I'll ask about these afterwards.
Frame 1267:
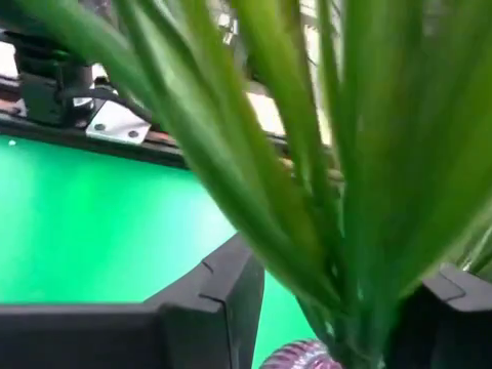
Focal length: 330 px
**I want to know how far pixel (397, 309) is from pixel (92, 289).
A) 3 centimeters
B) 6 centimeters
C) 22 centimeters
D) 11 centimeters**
C

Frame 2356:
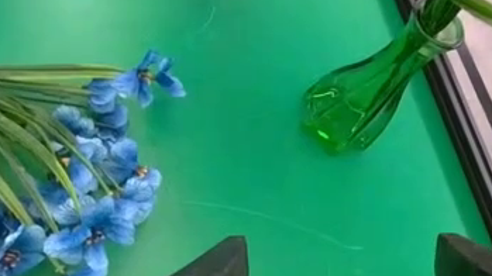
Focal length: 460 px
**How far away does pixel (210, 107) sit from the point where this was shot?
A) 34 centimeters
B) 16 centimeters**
A

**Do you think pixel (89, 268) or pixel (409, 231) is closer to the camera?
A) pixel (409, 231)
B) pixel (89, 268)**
B

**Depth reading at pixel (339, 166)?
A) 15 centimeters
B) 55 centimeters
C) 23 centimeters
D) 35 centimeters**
D

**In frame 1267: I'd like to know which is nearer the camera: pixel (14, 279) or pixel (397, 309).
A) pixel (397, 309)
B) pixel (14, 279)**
A

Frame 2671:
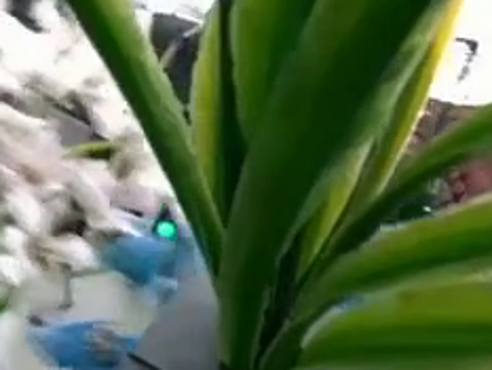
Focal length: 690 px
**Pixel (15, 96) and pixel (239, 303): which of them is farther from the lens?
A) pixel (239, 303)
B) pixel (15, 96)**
B

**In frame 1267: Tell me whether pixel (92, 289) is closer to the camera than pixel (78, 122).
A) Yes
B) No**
A

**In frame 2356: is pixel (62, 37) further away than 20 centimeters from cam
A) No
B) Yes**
B

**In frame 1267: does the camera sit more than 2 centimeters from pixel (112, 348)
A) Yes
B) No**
A

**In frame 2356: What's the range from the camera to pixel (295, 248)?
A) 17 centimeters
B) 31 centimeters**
B

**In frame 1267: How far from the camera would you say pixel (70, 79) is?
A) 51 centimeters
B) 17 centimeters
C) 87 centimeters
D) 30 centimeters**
D

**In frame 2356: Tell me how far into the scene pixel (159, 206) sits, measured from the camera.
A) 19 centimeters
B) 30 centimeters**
B

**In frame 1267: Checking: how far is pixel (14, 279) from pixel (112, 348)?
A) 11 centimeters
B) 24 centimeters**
B

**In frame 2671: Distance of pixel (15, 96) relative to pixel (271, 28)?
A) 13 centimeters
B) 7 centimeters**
A

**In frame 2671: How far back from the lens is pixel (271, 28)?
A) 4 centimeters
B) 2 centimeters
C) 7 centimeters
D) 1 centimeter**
C

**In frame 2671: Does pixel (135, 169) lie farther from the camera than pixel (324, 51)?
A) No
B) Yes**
B

